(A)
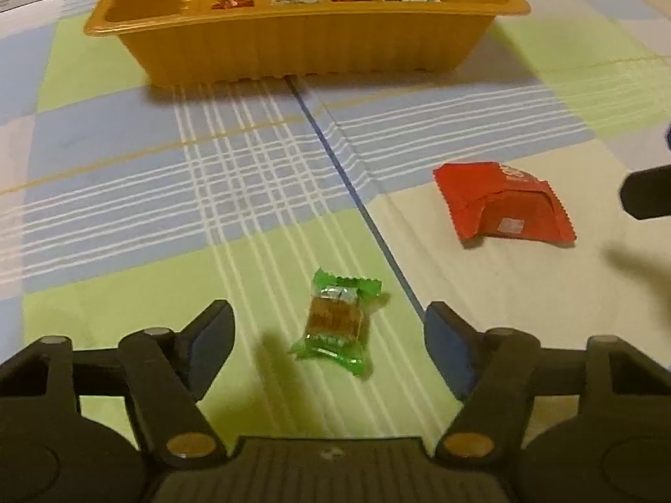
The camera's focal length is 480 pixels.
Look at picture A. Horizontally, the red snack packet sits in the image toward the right.
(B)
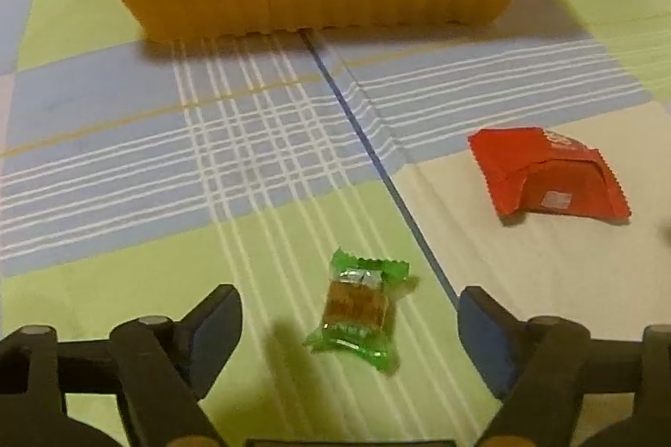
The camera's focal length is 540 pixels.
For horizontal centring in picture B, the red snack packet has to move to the left.
